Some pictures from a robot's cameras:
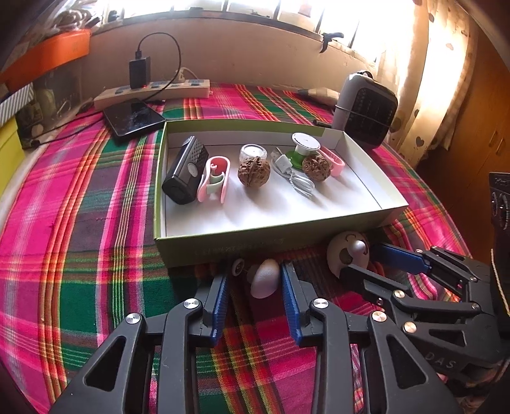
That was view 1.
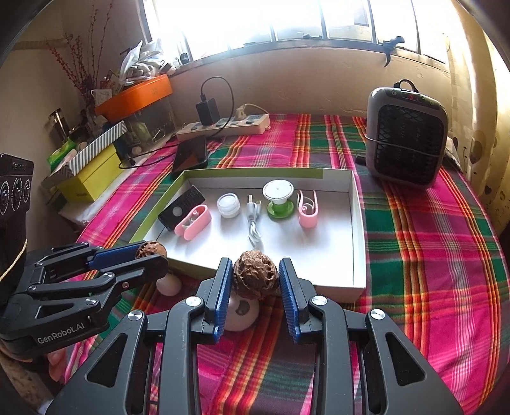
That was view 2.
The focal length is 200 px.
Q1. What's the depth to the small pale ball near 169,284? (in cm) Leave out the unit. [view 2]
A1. 16.8

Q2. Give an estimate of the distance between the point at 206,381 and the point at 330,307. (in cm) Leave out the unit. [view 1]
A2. 8.2

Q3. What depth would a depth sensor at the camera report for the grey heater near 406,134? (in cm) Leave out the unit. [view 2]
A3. 16.9

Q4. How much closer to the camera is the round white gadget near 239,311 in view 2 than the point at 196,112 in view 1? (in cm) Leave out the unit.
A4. 13.1

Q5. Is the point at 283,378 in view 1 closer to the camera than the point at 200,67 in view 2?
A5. Yes

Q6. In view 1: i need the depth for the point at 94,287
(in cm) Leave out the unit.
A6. 9.5

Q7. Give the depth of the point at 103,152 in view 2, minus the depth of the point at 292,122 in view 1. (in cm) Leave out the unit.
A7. 7.0

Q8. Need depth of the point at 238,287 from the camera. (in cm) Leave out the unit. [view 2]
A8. 10.9

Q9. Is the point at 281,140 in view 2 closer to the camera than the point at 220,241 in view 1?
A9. No

